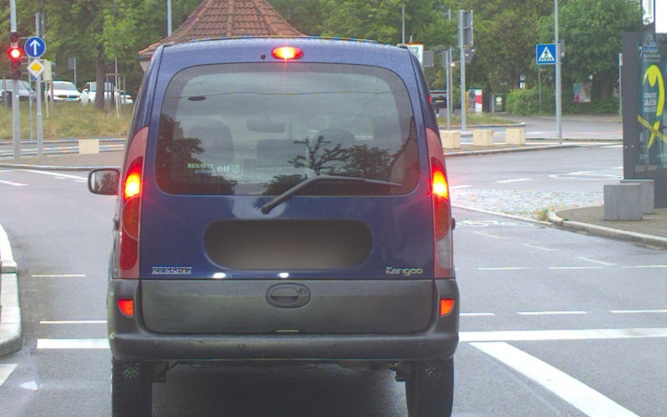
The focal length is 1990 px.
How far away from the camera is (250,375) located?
9.18m

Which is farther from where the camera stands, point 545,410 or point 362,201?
point 545,410

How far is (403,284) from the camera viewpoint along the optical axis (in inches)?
344

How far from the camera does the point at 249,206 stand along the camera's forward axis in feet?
28.8

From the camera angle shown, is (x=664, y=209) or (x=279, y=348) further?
(x=664, y=209)

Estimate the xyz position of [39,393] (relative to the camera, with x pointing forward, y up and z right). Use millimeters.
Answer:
(10616, -978, -1568)

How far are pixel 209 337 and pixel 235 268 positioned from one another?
0.32 m

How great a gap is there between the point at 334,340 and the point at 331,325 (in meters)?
0.07

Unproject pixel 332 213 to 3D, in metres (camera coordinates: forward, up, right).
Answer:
(8.78, -0.02, 0.00)

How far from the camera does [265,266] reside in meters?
8.79

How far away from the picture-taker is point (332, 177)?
8.95m

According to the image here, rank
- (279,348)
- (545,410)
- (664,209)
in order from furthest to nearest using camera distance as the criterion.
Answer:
(664,209) > (545,410) > (279,348)

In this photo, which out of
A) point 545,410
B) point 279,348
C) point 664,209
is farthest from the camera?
point 664,209

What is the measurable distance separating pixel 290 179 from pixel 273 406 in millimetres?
1431

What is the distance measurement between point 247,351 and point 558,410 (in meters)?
2.18

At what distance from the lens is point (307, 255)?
28.8ft

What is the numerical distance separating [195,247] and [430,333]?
3.68 feet

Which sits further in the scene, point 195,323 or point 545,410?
point 545,410

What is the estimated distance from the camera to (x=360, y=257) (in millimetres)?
8859

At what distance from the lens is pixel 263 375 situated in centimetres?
918

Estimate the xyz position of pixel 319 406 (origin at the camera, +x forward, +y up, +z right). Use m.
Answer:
(8.95, -0.88, -0.06)

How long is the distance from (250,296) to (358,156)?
2.80 feet

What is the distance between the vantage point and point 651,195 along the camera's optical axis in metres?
24.8
